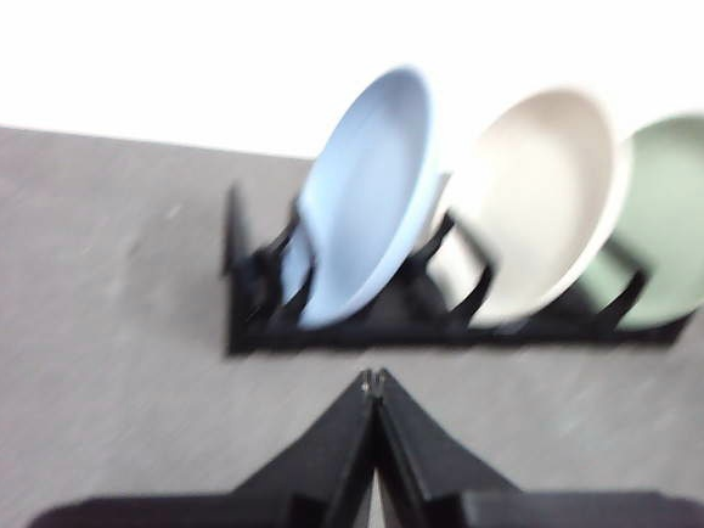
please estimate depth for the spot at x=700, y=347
50.3 centimeters
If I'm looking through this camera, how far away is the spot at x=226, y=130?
71.3 centimeters
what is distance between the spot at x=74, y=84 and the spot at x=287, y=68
24.2 centimeters
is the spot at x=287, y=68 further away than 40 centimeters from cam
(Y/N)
Y
